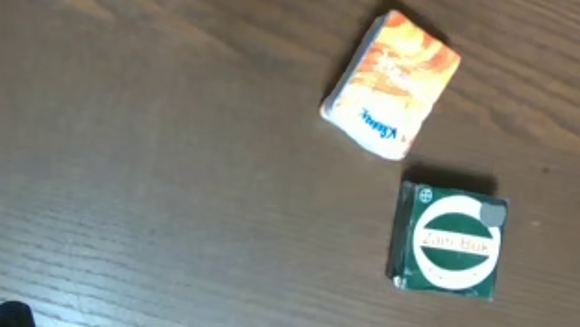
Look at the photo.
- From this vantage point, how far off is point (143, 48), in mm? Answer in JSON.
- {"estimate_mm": 346}
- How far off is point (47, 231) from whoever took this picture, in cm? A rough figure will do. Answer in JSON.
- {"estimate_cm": 34}
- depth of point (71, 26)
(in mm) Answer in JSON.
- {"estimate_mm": 339}
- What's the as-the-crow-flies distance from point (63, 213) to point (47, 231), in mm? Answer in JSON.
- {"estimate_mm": 13}
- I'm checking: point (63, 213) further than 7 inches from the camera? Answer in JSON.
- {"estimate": true}
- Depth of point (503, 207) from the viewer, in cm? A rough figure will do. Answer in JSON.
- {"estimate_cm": 36}
